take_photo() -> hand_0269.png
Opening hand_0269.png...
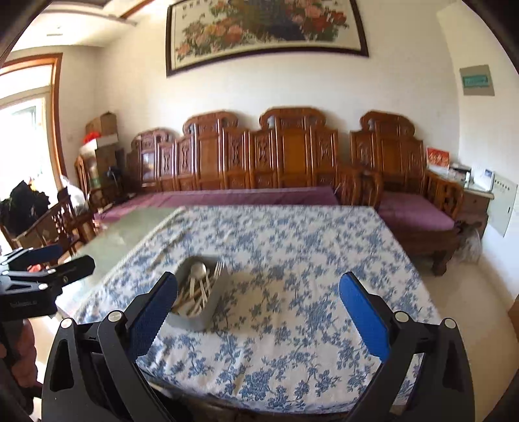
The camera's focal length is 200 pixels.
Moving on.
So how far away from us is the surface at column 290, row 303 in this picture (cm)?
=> Maybe 42.9 centimetres.
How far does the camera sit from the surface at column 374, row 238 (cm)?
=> Roughly 62.1 centimetres.
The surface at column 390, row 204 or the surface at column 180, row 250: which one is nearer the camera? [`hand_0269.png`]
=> It's the surface at column 180, row 250.
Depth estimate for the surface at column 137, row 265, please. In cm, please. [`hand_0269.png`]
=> Roughly 58.6 centimetres from the viewpoint.
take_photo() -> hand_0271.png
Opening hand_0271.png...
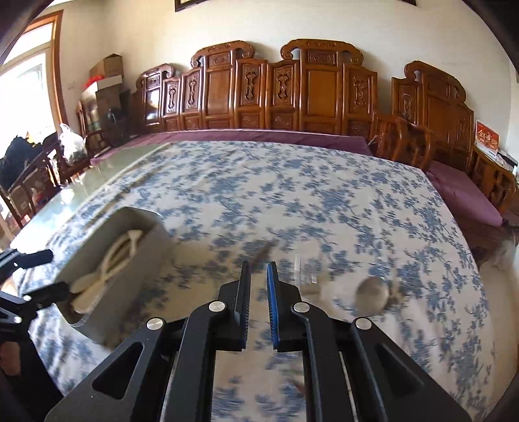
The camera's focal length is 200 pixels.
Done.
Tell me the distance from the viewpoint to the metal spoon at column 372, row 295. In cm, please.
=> The depth is 19.3 centimetres.
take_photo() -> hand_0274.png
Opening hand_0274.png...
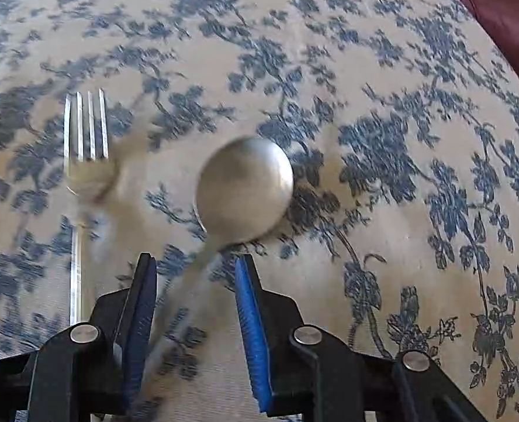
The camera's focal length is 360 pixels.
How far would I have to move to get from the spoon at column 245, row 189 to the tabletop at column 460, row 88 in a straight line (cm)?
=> Straight line: 21.0 centimetres.
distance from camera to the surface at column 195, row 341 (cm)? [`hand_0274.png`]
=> Looks like 13.1 centimetres.
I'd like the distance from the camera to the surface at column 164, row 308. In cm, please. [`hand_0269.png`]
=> Roughly 9.3 centimetres from the viewpoint.
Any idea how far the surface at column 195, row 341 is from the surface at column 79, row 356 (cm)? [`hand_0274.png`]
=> roughly 6.7 centimetres
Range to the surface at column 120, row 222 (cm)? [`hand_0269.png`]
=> Its depth is about 91.9 centimetres.
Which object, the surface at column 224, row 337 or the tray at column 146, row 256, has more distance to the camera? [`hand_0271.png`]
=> the tray at column 146, row 256
